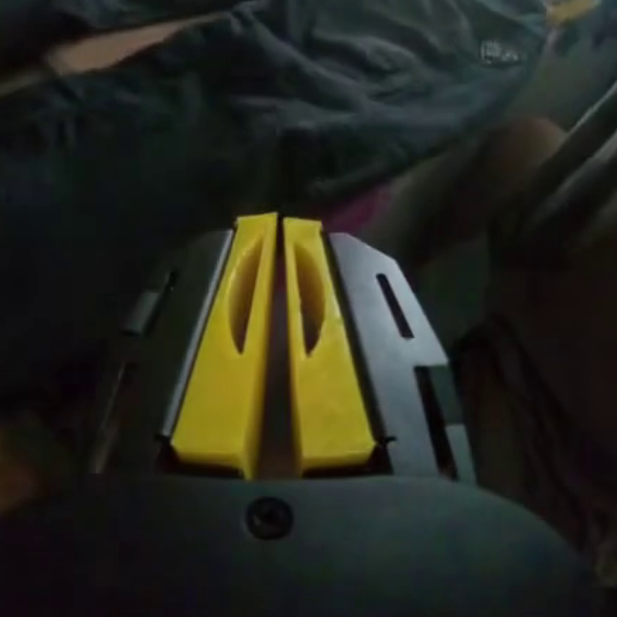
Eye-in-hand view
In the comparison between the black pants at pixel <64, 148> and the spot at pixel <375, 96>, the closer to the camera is the black pants at pixel <64, 148>.
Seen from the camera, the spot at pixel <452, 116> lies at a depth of 323 millimetres.
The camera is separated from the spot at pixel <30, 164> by 174 millimetres.
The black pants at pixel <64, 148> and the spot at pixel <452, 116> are 317 millimetres apart.
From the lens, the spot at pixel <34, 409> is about 144 millimetres away.
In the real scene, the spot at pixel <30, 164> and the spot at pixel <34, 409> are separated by 129 millimetres, point to point.
